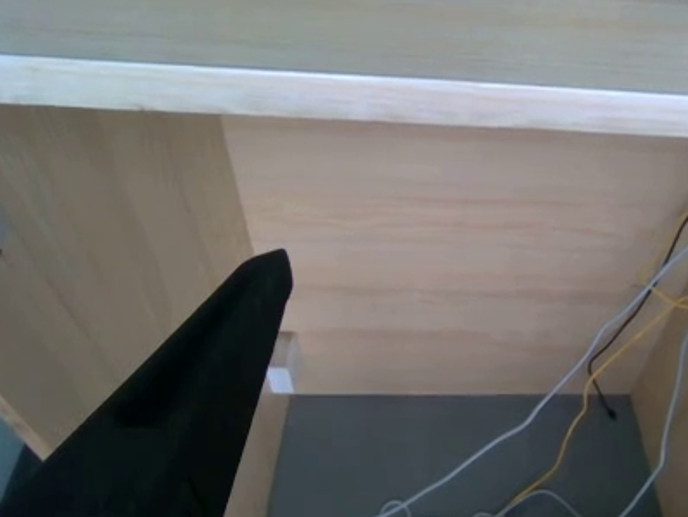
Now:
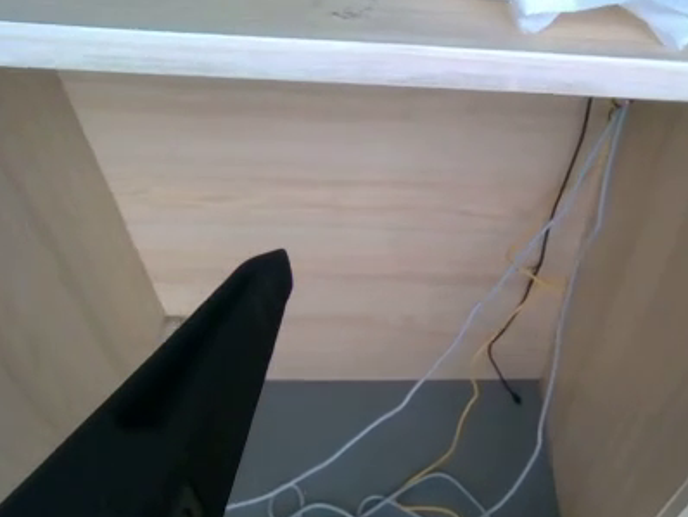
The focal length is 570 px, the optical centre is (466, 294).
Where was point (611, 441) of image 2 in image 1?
out of view
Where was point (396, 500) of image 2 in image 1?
out of view
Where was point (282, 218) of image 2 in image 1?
[407, 236]
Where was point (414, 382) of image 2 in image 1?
[507, 397]
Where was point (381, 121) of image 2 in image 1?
[530, 141]
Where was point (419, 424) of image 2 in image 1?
[518, 440]
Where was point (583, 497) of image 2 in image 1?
out of view
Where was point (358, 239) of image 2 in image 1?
[482, 257]
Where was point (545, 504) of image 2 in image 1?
out of view
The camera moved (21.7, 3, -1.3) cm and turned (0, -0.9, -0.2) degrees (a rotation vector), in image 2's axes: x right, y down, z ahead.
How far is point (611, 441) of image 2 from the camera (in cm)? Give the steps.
Same point in image 1: out of view, so can't triangulate
Depth by eye ≈ 82.7 cm
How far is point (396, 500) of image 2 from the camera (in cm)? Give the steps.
Same point in image 1: out of view, so can't triangulate
Depth by eye ≈ 106.9 cm
